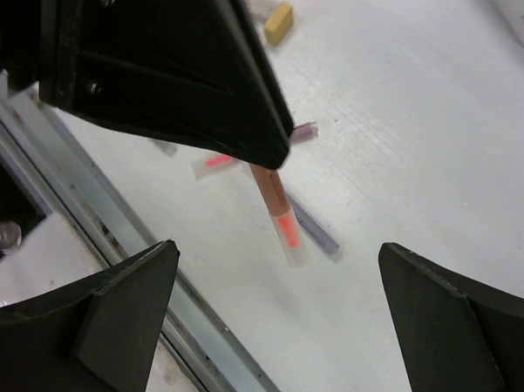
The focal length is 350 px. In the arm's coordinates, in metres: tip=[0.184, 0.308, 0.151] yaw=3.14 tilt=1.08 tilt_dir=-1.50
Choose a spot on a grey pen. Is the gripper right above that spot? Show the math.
Grey pen: at (316, 233)
Going straight down, the gripper lands at: (302, 263)
Error right in the image ≈ 0.013 m
Error up in the image ≈ 0.025 m
Image right, in the arm's axes = (cos(yaw), sin(yaw)) = (cos(3.14), sin(3.14)) = (-1.000, 0.002)
Image up, in the arm's axes = (-sin(yaw), cos(yaw)) = (-0.002, -1.000)
Move = error right × image right + error up × image up = 0.013 × (-1.000, 0.002) + 0.025 × (-0.002, -1.000) = (-0.013, -0.025) m
Target = tip + move = (0.184, 0.308) + (-0.013, -0.025) = (0.171, 0.283) m
Distance to move = √((-0.013)² + (-0.025)²) = 0.028 m
Lined up (within 0.02 m)? 0.028 ≥ 0.02, so no
